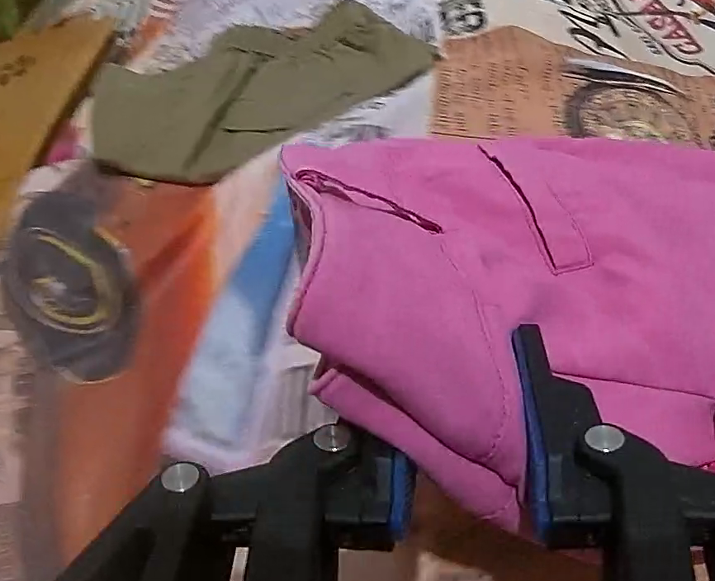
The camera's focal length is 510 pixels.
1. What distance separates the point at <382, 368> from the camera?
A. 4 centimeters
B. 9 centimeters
B.
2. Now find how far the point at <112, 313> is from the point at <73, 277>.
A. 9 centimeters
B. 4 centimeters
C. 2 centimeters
B.
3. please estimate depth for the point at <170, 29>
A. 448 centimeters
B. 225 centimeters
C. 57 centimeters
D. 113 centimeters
C.
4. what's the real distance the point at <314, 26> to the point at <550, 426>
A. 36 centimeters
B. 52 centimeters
B.
